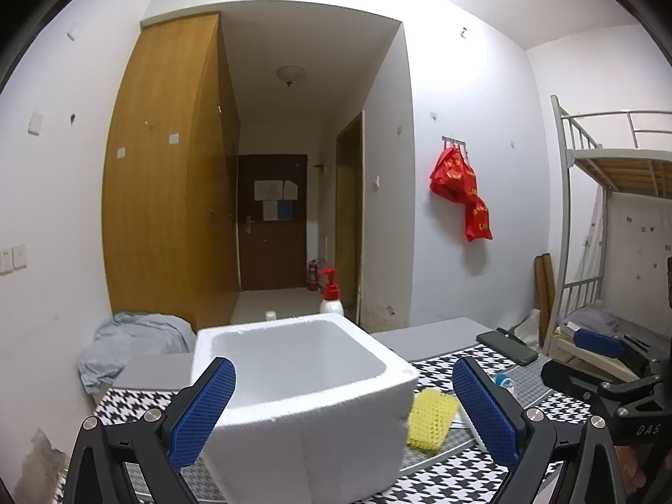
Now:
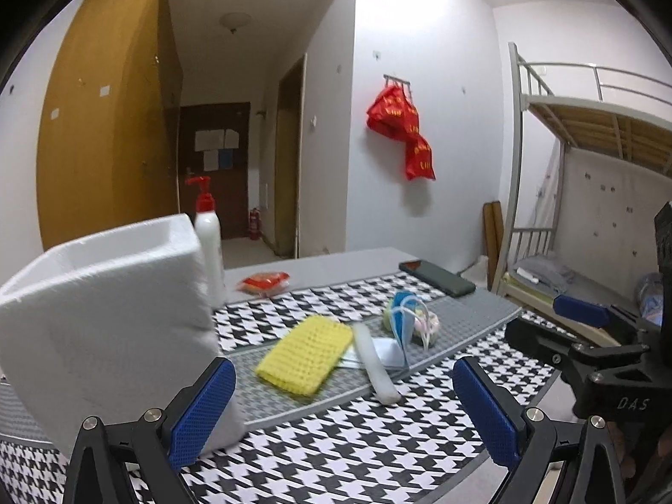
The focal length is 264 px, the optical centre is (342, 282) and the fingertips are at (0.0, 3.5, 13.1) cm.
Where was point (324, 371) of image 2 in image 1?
[445, 432]
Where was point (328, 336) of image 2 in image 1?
[441, 405]
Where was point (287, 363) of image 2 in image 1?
[418, 427]
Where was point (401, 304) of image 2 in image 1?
[500, 384]
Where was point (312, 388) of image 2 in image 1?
[439, 445]
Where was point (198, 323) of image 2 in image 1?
[404, 414]
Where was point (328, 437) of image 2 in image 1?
[451, 476]
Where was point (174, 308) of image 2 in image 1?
[395, 408]
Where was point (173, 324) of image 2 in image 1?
[392, 418]
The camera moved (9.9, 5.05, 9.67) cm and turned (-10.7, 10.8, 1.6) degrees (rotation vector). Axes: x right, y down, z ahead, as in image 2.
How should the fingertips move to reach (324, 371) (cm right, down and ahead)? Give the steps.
In image 1: (445, 432)
Lens distortion: too large to triangulate
Depth by eye: about 24.6 cm
Right of the camera: about -1.8 cm
Down from the camera: about 8.8 cm
From the fingertips = (right, down, depth) - fingertips = (-1.8, 8.8, 24.6) - (0.0, 3.5, 13.1) = (-1.8, 5.3, 11.5) cm
Would closing now pinch that exact spot? no
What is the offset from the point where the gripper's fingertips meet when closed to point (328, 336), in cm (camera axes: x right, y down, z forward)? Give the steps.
In image 1: (441, 405)
Lens distortion: too large to triangulate
Depth by eye: about 29.3 cm
Right of the camera = (x - centre x) * depth / focal length = (328 - 342) * 29.3 / 264 = -1.6 cm
Down from the camera = (y - centre y) * depth / focal length = (336 - 282) * 29.3 / 264 = 6.0 cm
From the fingertips = (right, down, depth) - fingertips = (-1.6, 6.0, 29.3) - (0.0, 3.5, 13.1) = (-1.6, 2.5, 16.2) cm
Would closing now pinch that exact spot? no
